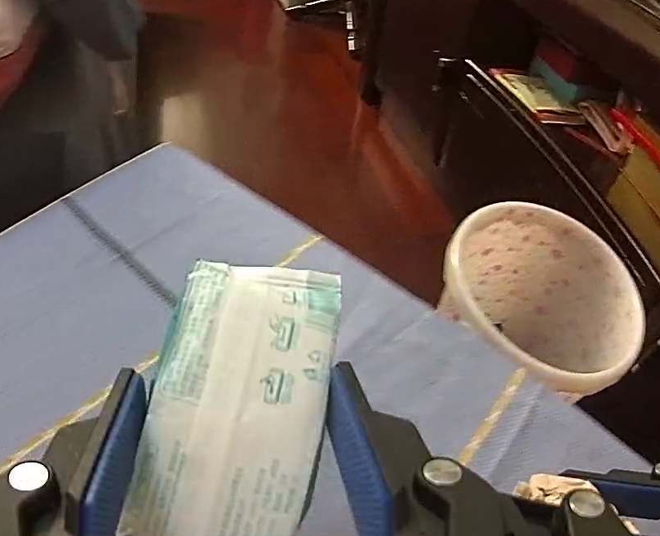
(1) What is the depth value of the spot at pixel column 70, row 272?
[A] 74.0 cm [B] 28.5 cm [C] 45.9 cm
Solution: B
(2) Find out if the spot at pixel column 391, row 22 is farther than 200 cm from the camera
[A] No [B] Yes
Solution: A
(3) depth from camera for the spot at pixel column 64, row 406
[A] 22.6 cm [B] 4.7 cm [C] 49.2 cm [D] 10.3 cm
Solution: A
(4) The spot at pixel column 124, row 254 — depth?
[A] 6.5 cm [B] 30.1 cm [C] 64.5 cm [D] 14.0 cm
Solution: B
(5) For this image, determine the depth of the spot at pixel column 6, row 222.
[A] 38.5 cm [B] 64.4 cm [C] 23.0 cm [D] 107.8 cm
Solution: A
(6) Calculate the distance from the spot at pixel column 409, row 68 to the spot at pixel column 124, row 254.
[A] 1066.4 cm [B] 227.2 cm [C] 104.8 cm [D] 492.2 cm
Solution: C
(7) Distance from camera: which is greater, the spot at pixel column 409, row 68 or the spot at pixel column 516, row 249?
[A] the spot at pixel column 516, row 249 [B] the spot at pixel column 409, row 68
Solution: B
